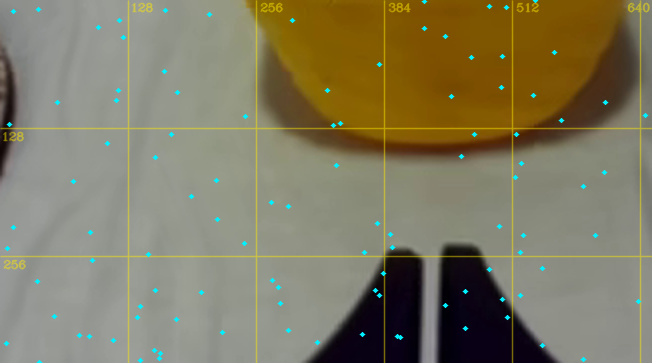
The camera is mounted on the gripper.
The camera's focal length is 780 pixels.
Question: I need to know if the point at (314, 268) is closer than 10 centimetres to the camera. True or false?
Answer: False.

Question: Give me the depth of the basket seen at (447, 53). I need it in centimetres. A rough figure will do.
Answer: 28 centimetres.

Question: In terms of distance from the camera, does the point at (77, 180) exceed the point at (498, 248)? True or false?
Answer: True.

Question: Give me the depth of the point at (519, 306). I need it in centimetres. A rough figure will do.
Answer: 29 centimetres.

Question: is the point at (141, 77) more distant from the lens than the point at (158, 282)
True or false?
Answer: True.

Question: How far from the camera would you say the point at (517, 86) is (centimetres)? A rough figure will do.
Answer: 31 centimetres.

